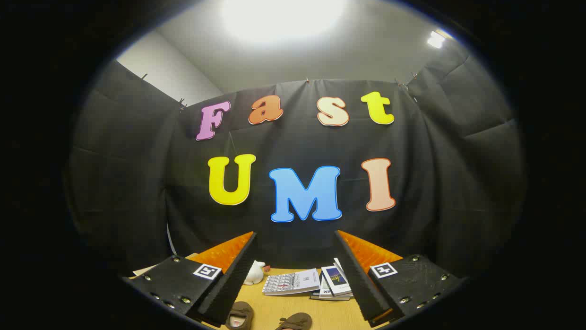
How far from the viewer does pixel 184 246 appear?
0.779 metres

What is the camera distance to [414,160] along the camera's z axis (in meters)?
0.661

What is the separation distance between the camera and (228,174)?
0.845 meters

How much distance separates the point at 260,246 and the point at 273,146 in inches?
24.68

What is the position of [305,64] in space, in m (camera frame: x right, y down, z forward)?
(0.184, -1.773, 1.883)

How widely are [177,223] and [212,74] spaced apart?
270.0 cm

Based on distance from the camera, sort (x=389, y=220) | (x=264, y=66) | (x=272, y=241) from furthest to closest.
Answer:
(x=264, y=66)
(x=272, y=241)
(x=389, y=220)

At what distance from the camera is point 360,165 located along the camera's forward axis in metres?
0.724

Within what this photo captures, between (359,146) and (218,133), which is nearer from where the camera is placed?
(359,146)

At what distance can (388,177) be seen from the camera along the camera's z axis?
681 mm

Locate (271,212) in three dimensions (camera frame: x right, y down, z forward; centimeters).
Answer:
(-11.0, 27.6, 74.3)

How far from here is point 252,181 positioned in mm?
803

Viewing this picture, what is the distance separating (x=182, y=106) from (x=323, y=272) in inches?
74.33

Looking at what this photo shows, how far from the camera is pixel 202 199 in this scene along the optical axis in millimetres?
832

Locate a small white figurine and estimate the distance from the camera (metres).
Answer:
(255, 273), 0.517 metres

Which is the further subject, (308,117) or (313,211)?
(308,117)

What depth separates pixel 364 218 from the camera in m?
0.651

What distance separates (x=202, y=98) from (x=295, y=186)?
2.413 m

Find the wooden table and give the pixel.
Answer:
(320, 314)
